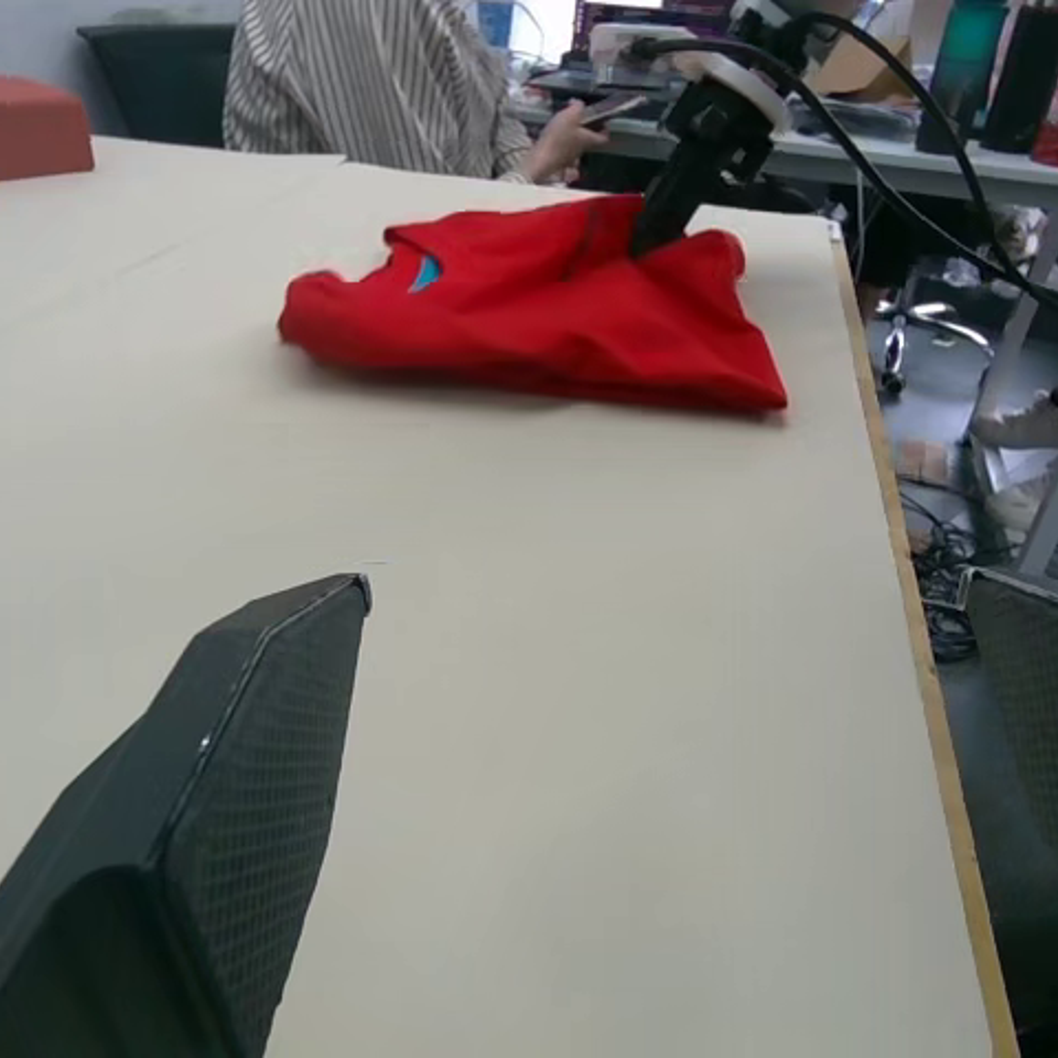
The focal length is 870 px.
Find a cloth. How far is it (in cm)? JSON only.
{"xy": [378, 82], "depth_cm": 95.8}
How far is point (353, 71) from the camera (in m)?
0.961
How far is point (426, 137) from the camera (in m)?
0.973
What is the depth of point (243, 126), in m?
0.988
